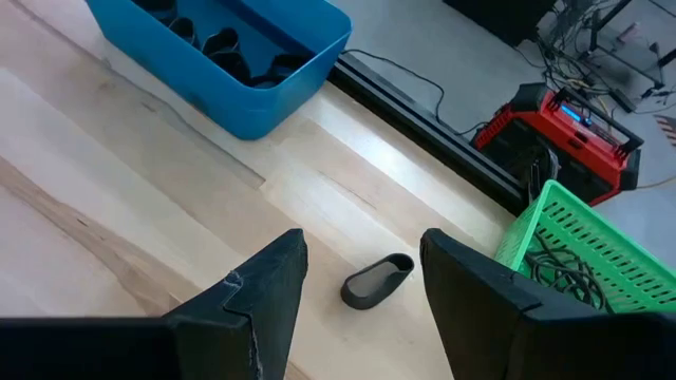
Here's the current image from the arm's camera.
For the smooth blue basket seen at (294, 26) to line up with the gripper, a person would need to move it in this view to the right.
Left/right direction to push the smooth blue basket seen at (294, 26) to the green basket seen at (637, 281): right.
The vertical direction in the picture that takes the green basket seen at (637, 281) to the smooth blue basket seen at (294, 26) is up.
